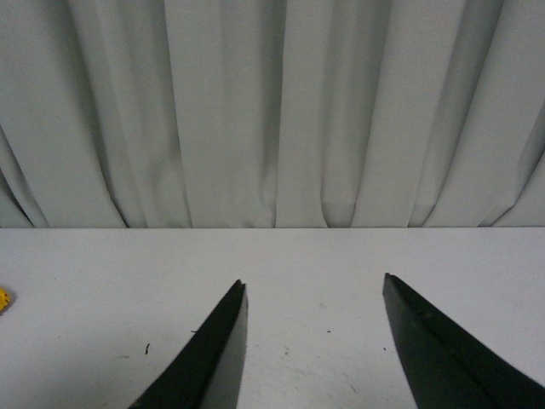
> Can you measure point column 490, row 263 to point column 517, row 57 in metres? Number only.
0.286
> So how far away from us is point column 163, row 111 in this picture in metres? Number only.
0.474
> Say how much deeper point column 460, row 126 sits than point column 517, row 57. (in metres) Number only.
0.079
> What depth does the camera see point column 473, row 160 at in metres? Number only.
0.482
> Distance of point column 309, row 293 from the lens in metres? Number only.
0.458
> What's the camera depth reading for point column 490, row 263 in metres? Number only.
0.506
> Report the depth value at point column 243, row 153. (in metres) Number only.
0.497
